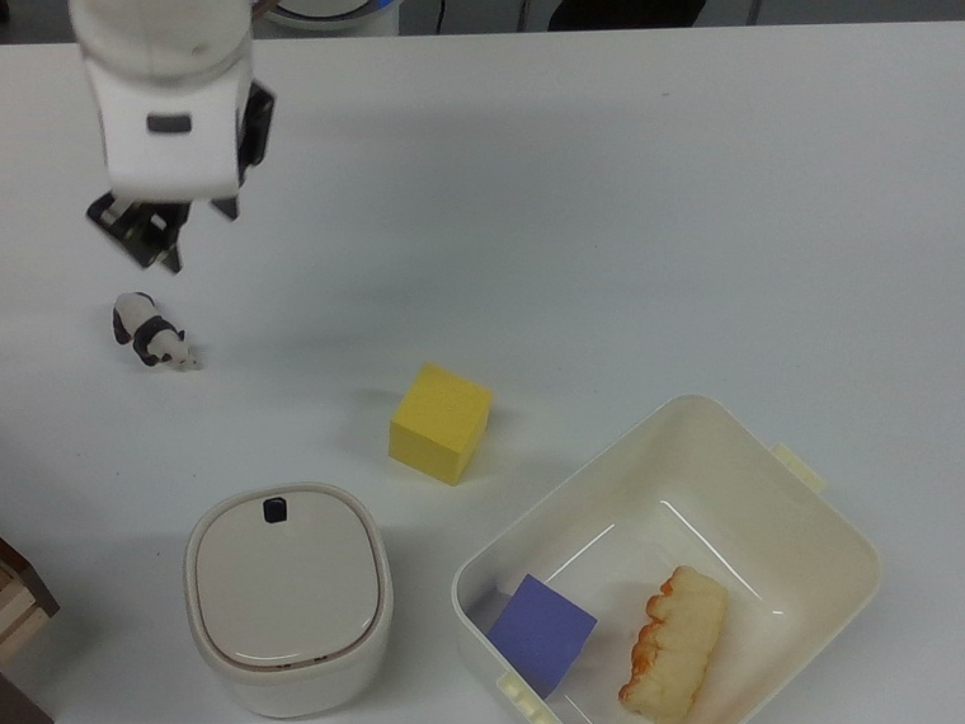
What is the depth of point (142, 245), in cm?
69.0
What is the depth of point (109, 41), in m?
0.529
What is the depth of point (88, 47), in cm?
54.5
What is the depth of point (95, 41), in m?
0.534
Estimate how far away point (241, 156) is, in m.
0.733
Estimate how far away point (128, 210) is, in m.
0.661
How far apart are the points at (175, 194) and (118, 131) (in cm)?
4.0
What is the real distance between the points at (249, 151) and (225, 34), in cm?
18.8
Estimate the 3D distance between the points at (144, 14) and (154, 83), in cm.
4.7
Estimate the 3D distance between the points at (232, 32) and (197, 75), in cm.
2.7
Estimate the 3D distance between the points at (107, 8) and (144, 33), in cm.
2.0
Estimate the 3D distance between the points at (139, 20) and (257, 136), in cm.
20.8
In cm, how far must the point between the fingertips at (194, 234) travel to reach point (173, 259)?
3.6
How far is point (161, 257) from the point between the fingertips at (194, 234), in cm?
4.2
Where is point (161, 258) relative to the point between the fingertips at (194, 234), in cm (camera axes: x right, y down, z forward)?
-1.5, 2.2, -3.3
